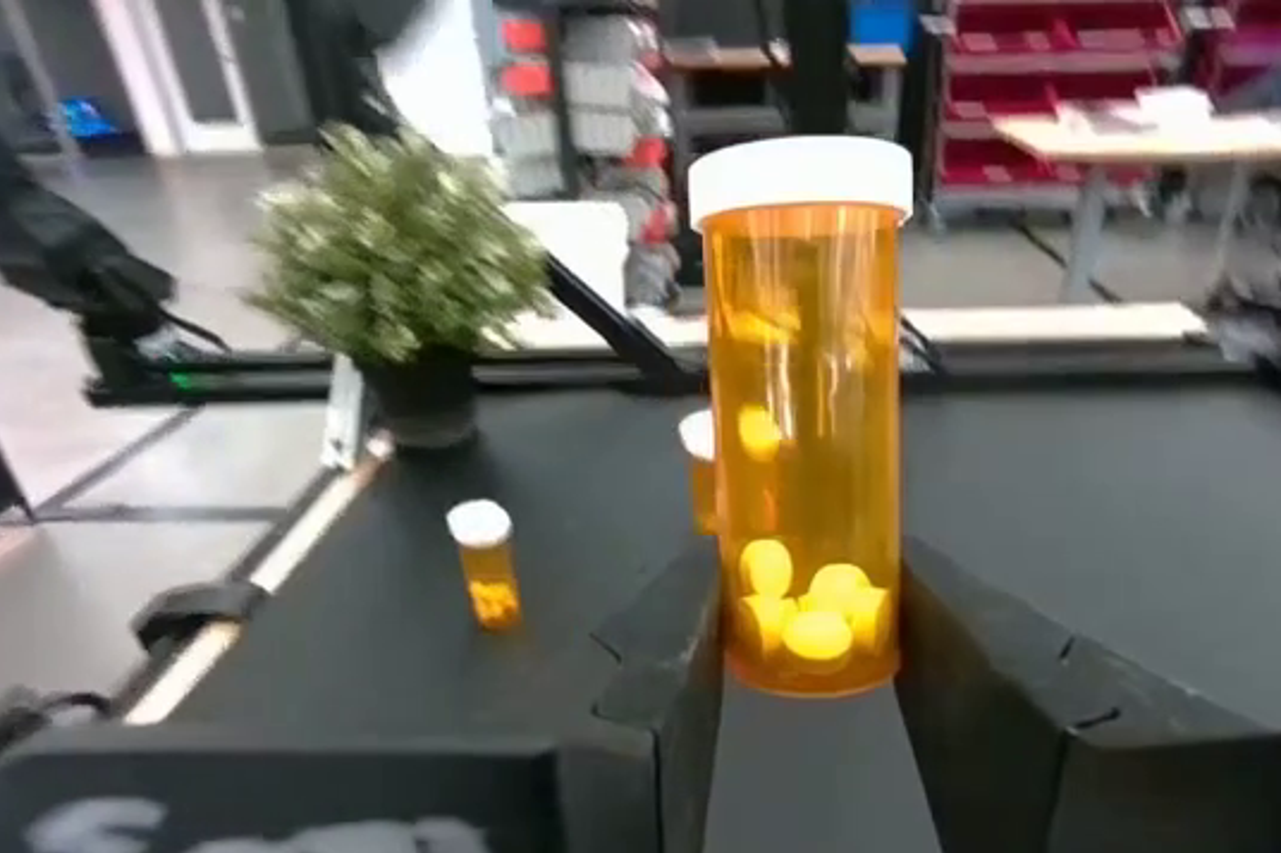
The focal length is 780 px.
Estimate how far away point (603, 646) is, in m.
0.07
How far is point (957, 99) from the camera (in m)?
4.23
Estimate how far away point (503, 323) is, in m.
0.51
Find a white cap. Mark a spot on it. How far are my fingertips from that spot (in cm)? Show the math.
Where the fingertips would meet: at (800, 566), depth ~ 10.9 cm
White cap: at (782, 170), depth ~ 7.9 cm
Ahead = object depth - fingertip depth = 7.9 - 10.9 = -3.0 cm
Right of the fingertips ~ -0.5 cm
Down from the fingertips ~ -4.5 cm
Total distance = sqrt(ahead**2 + right**2 + down**2) = sqrt((-3.0)**2 + (-0.5)**2 + (-4.5)**2) = 5.4 cm
